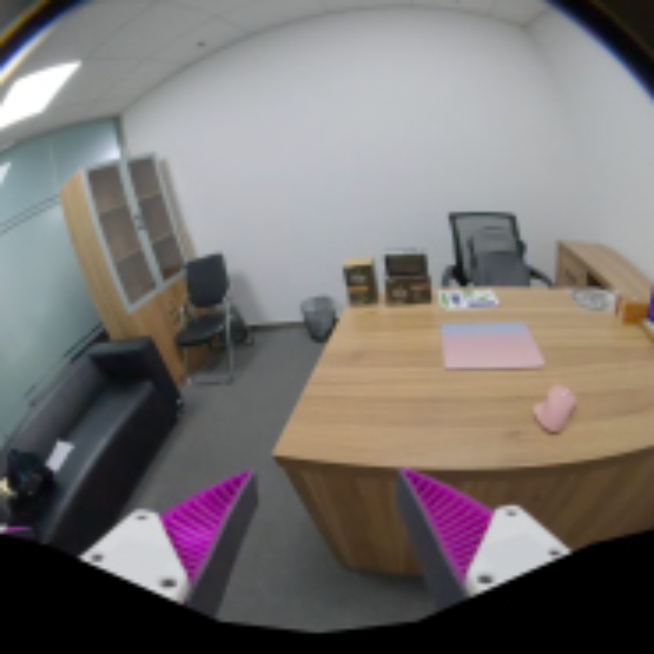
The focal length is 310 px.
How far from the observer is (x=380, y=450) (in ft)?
1.699

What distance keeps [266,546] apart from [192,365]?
1746 millimetres

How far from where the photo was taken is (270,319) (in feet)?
8.873

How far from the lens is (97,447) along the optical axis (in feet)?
3.860

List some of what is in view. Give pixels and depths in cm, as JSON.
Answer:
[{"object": "black office chair", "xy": [486, 249], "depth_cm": 146.4}, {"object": "wooden cabinet", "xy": [136, 242], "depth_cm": 190.2}, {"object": "black sofa", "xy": [83, 436], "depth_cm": 126.3}, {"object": "pink flat mat", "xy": [493, 348], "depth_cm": 69.8}, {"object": "mouse", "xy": [556, 408], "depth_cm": 44.5}, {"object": "wooden desk", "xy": [418, 401], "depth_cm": 60.9}]

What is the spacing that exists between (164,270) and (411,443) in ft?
7.674

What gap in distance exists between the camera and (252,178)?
212.2 centimetres

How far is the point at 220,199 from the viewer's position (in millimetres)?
2259

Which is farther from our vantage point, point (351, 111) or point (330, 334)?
point (330, 334)

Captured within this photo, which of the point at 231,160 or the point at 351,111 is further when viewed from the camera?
the point at 231,160

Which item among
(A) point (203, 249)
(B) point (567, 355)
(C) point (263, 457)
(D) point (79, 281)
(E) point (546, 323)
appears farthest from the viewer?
(A) point (203, 249)

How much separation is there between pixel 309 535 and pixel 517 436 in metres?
0.973

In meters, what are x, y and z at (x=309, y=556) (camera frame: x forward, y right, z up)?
(0.957, -0.063, -0.888)

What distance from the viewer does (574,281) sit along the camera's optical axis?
1260 millimetres

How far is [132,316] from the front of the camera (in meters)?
1.841

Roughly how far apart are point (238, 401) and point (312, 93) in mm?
2200

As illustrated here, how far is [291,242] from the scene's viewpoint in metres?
2.315

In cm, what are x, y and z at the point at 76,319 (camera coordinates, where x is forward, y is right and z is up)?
(183.1, -197.1, 10.7)
